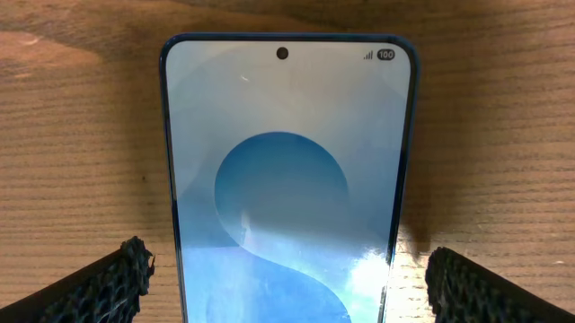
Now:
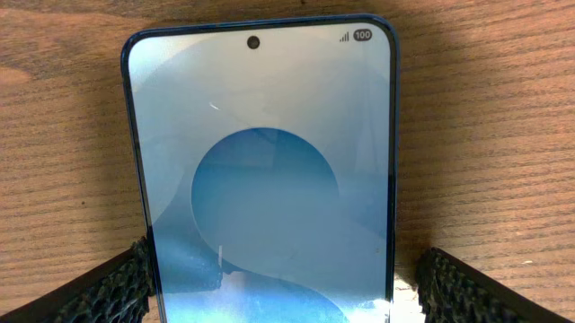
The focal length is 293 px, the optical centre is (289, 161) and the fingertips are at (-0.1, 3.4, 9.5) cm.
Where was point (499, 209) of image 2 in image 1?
[537, 210]
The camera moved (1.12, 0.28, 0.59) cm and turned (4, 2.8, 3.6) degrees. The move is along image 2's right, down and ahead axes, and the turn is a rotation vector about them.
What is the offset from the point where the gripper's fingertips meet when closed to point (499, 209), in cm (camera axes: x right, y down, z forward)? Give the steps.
Match in image 1: (537, 210)
Lens distortion: small
Without the rotation = (537, 210) rotated by (-4, -2.8, -3.6) degrees = (519, 214)
Shift in x = 519 − 499 = 20 px
Pixels from centre = 519 − 289 = 230 px
Depth = (focal length × move right − pixels from centre × move ahead) / shift = (293 × 1.12 − 230 × 0.59) / 20 = (328.16 − 135.7) / 20 = 192.46 / 20 = 9.6 cm
Right of the camera = (x − centre x) × depth / focal length = (499 − 289) × 9.6 / 293 = 6.9 cm
Down from the camera = (y − centre y) × depth / focal length = (209 − 161) × 9.6 / 293 = 1.6 cm
Offset = (right, down, depth) − fingertips = (6.9, 1.6, 9.6) − (-0.1, 3.4, 9.5) = (7.0, -1.8, 0.1) cm
Would closing now pinch that exact spot? no
